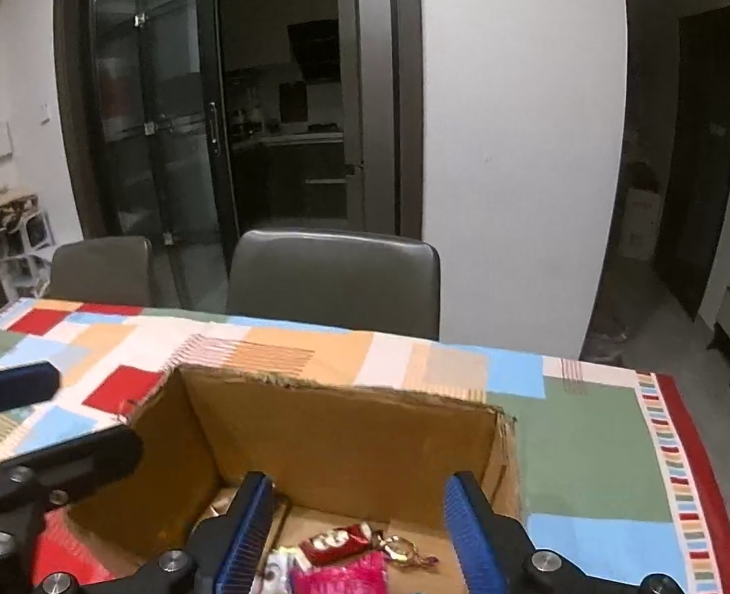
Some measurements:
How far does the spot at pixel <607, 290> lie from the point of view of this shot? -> I'd estimate 242.8 cm.
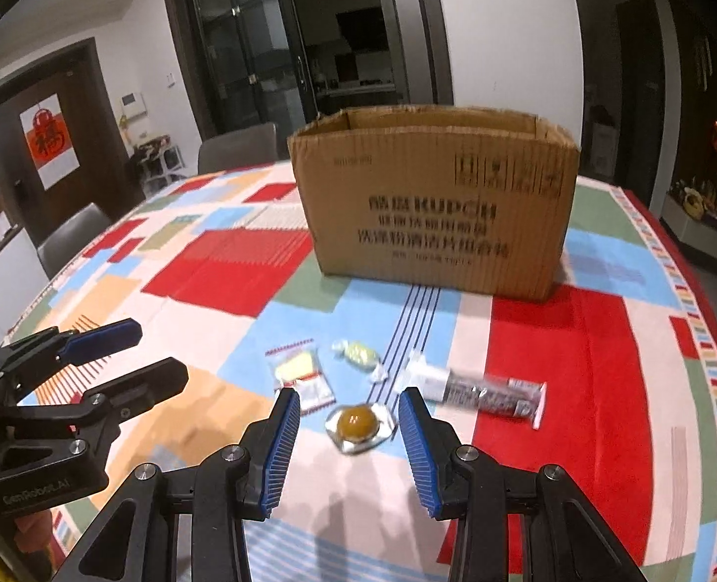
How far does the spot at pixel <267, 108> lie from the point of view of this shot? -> I'd estimate 153.4 cm.
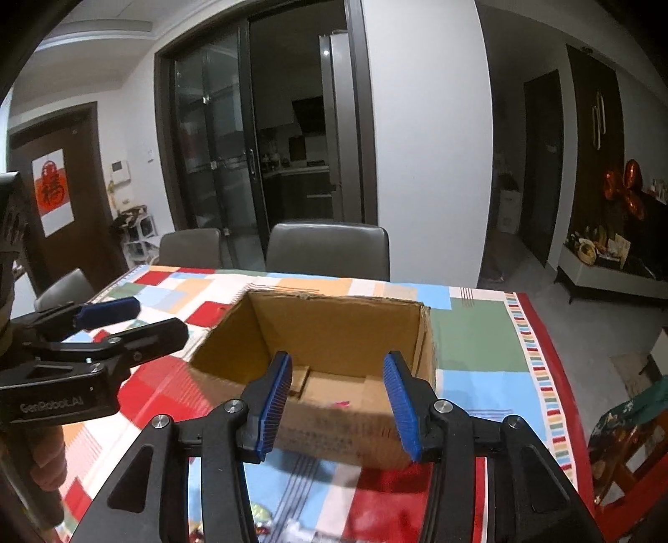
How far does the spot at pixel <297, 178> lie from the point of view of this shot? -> I'd estimate 326.1 cm.
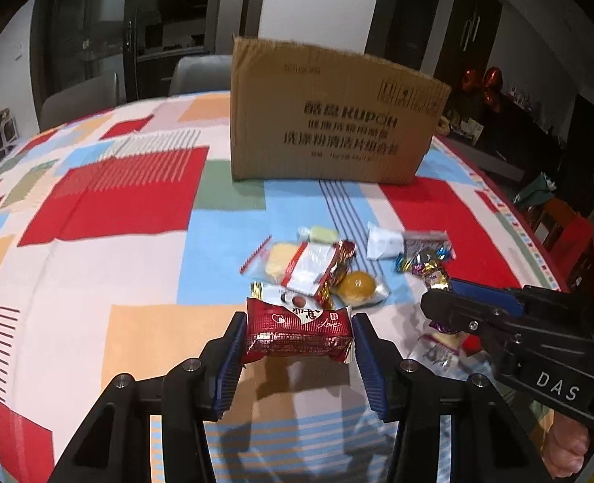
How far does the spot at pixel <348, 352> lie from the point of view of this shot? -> I'd estimate 10.8 cm.
